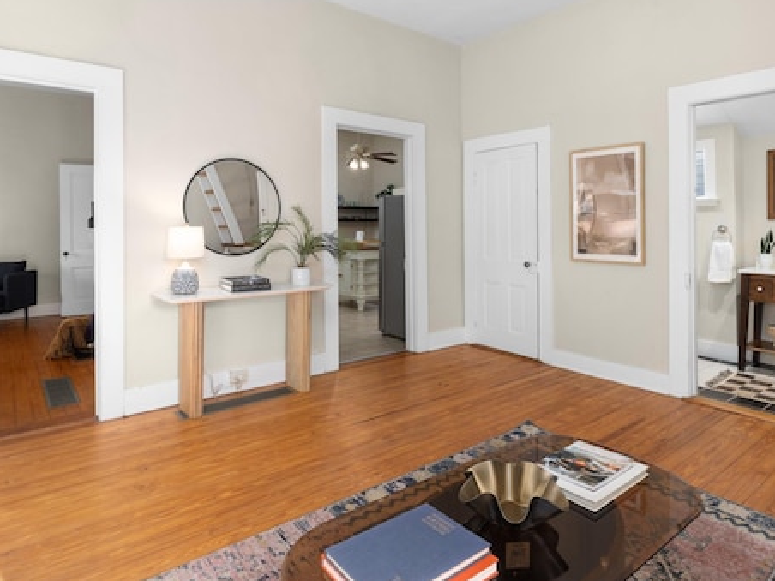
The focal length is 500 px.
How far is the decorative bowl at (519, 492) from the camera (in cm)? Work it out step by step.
Endpoints: (457, 496), (568, 500)
Actual size ≈ 36.2 cm
Size in pixels = √((568 − 457)² + (500 − 496)²) = 111 px
Depth = focal length × actual size / size in pixels = 500 × 36.2 / 111 = 163.1 cm
